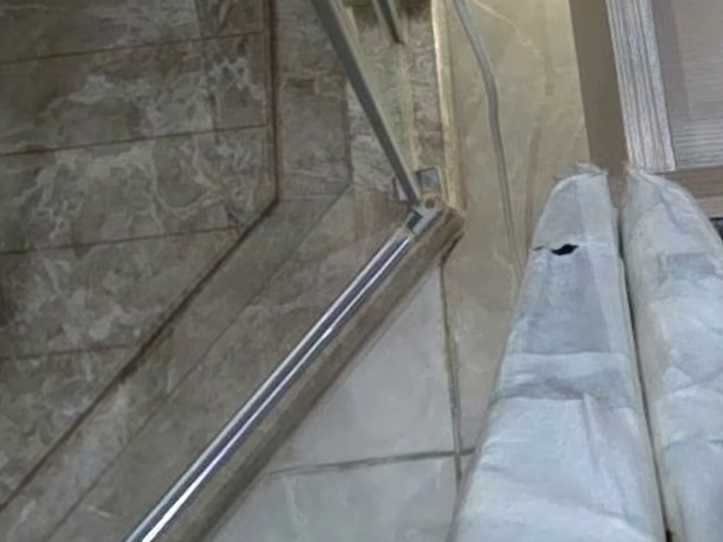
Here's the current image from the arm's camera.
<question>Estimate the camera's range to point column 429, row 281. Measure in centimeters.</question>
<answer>Approximately 70.6 centimeters.</answer>
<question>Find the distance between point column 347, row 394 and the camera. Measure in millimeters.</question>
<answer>696 millimeters, roughly.</answer>
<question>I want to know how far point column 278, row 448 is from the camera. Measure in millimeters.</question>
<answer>Maybe 694 millimeters.</answer>
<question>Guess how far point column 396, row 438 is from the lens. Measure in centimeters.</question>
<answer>Its depth is about 68.3 centimeters.</answer>
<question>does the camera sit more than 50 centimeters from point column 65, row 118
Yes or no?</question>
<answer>yes</answer>
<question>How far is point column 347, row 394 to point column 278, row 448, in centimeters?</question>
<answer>It's about 6.0 centimeters.</answer>
